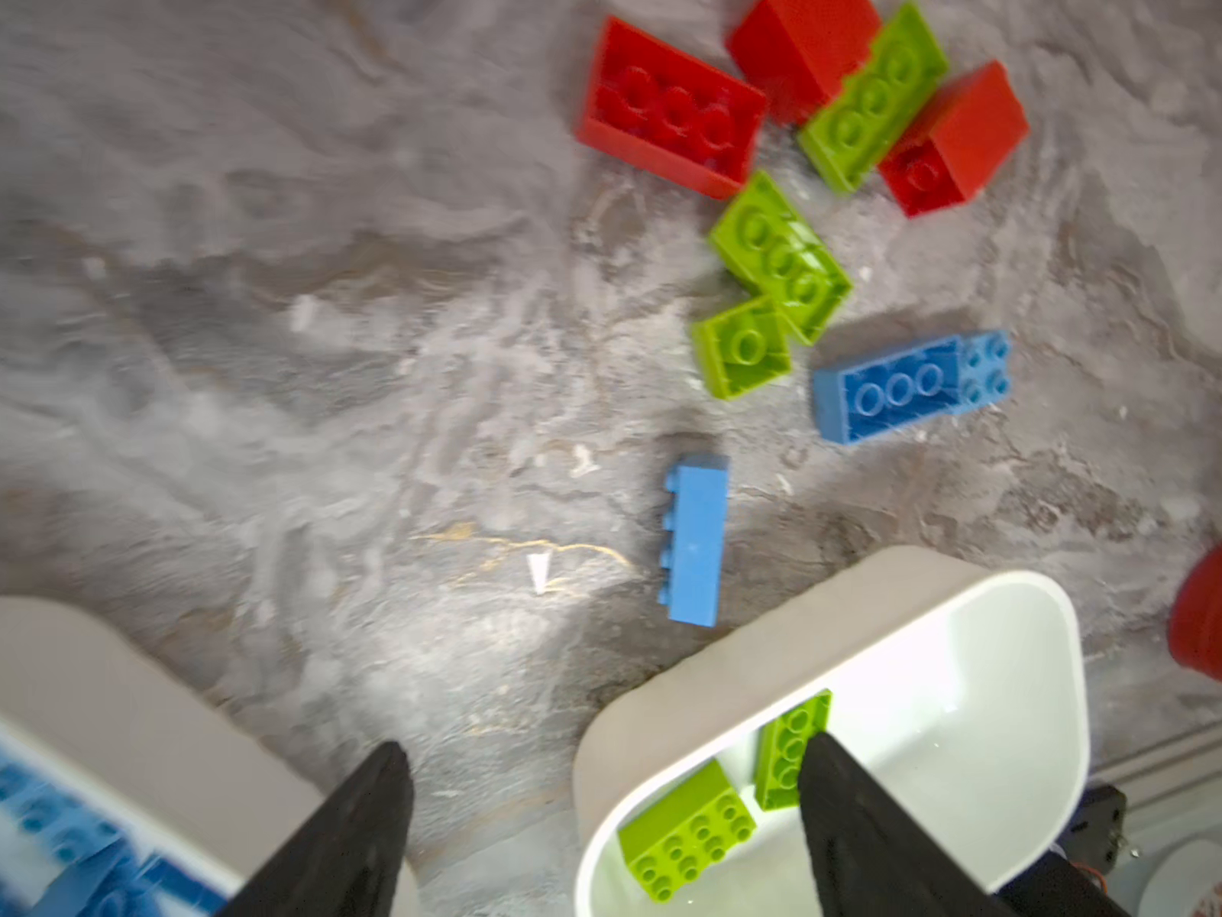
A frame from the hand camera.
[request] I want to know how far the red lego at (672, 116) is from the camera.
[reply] about 187 mm
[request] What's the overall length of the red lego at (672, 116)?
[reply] about 64 mm
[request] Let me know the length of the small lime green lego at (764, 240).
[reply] about 64 mm
